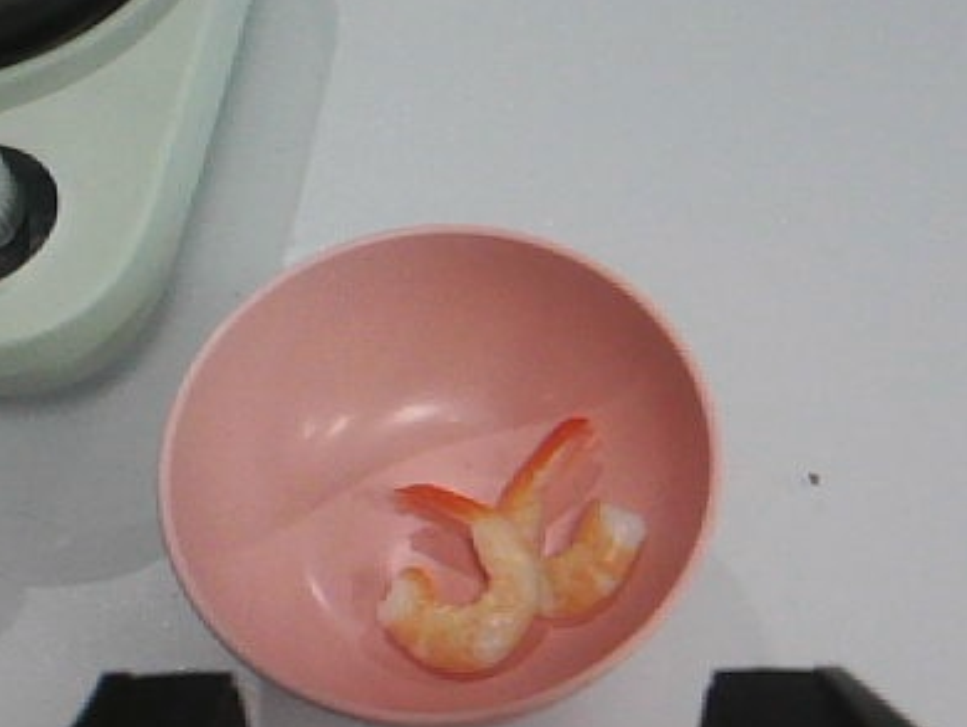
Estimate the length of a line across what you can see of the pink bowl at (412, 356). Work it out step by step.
Physical size: about 13.2 cm
Edge pixels: (159, 476), (715, 476)
Size in pixels = 715 - 159 = 556 px
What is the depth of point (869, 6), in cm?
44.2
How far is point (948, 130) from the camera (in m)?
0.41
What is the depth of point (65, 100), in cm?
35.4
